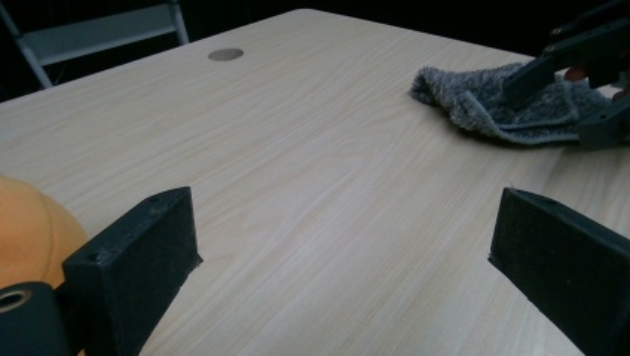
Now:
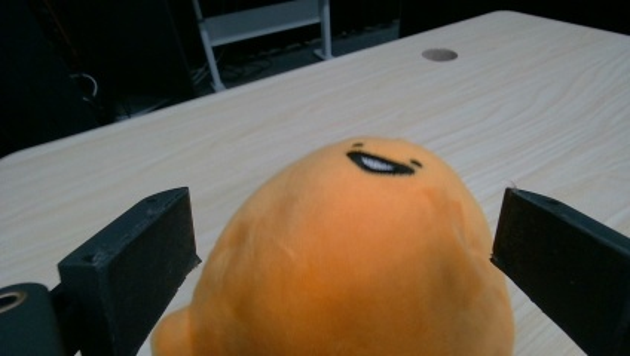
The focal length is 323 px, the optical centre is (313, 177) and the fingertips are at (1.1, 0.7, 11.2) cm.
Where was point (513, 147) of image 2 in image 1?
[258, 139]
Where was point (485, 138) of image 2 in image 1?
[235, 134]
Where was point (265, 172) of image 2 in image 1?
out of view
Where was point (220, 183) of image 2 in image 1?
out of view
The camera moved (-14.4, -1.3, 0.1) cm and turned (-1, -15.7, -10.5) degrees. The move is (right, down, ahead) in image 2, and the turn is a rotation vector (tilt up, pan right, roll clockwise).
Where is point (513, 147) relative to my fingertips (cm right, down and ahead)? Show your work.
Same point in image 1: (258, 139)
Lens distortion: small
With the camera's turn undone = (258, 139) rotated by (1, 15.7, 10.5) degrees = (355, 132)
Shift in x = 355 - 513 = -158 px
Pixels from centre = 355 - 313 = 42 px
Depth = (focal length · move right - pixels from centre · move ahead) / shift = (323 · (-14.4) - 42 · 0.1) / (-158) = (-4651.2 - 4.2) / (-158) = -4655.4 / (-158) = 29.5 cm
Right of the camera ≈ 18.5 cm
Down from the camera ≈ -2.8 cm
From the fingertips = (right, down, depth) - fingertips = (18.5, -2.8, 29.5) - (1.1, 0.7, 11.2) = (17.4, -3.5, 18.3) cm
Between the fingers? no
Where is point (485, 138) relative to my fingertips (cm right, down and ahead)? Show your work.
Same point in image 1: (235, 134)
Lens distortion: small
With the camera's turn undone = (235, 134) rotated by (1, 15.7, 10.5) degrees = (334, 124)
Shift in x = 334 - 485 = -151 px
Pixels from centre = 334 - 313 = 21 px
Depth = (focal length · move right - pixels from centre · move ahead) / shift = (323 · (-14.4) - 21 · 0.1) / (-151) = (-4651.2 - 2.1) / (-151) = -4653.3 / (-151) = 30.8 cm
Right of the camera = (x - centre x) · depth / focal length = (485 - 313) · 30.8 / 323 = 16.4 cm
Down from the camera = (y - centre y) · depth / focal length = (138 - 177) · 30.8 / 323 = -3.7 cm
From the fingertips = (right, down, depth) - fingertips = (16.4, -3.7, 30.8) - (1.1, 0.7, 11.2) = (15.3, -4.4, 19.6) cm
Between the fingers? no
